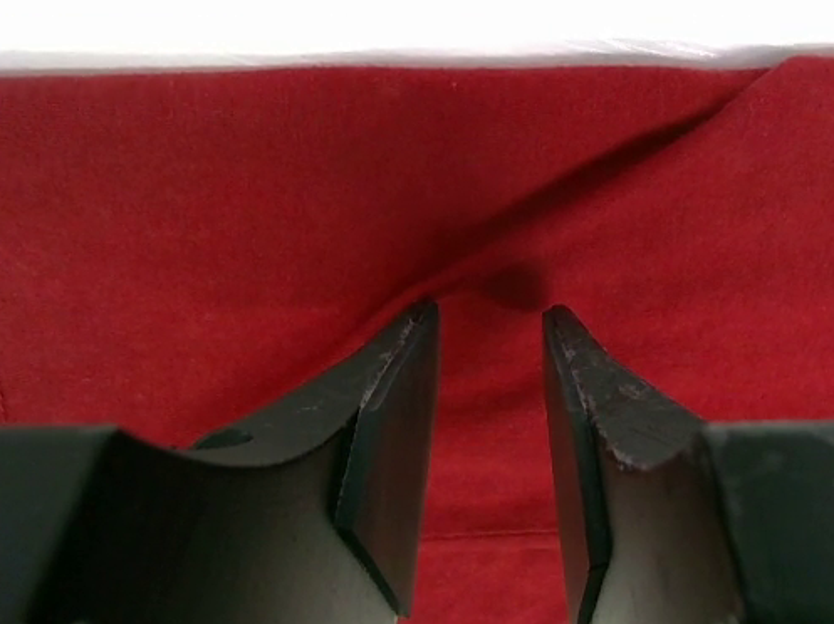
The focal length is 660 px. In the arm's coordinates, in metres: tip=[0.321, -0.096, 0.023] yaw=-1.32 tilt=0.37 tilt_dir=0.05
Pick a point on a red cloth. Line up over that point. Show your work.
Red cloth: pixel (807, 239)
Spot straight below the gripper: (489, 288)
Error right in the image ≈ 0.077 m
Error up in the image ≈ 0.008 m
Image right, in the arm's axes = (cos(yaw), sin(yaw)) = (cos(-1.32), sin(-1.32)) = (0.248, -0.969)
Image up, in the arm's axes = (-sin(yaw), cos(yaw)) = (0.969, 0.248)
Move = error right · image right + error up · image up = 0.077 · (0.248, -0.969) + 0.008 · (0.969, 0.248) = (0.027, -0.073) m
Target = tip + move = (0.321, -0.096) + (0.027, -0.073) = (0.348, -0.169) m
Distance to move = √(0.027² + (-0.073)²) = 0.078 m
Lined up to begin with (within 0.02 m)? 0.078 ≥ 0.02, so no
